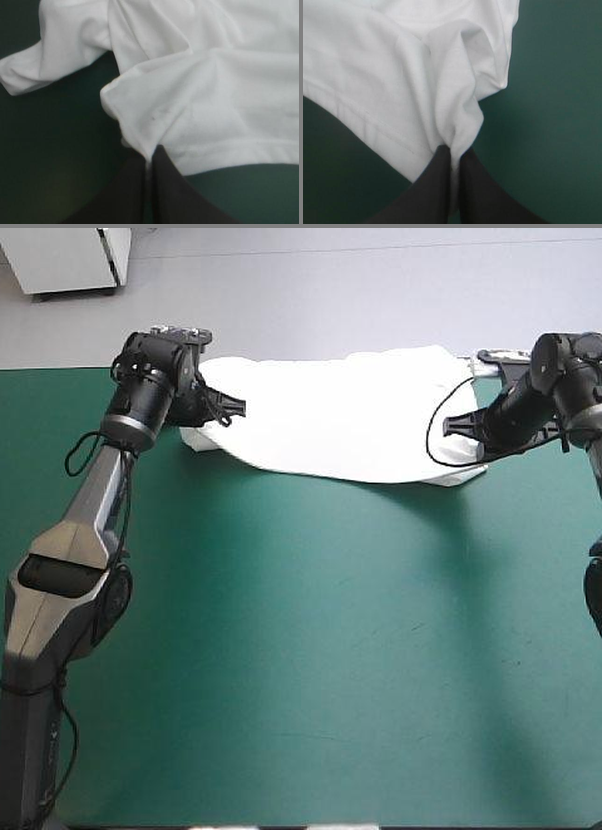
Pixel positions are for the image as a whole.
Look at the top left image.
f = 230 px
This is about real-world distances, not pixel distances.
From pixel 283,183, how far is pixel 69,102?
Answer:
214 millimeters or so.
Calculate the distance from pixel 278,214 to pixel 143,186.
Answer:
Roughly 171 millimeters in a straight line.
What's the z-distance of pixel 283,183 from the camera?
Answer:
Roughly 207 millimeters from the viewpoint.
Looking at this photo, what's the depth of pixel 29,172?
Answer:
The depth is 231 millimeters.
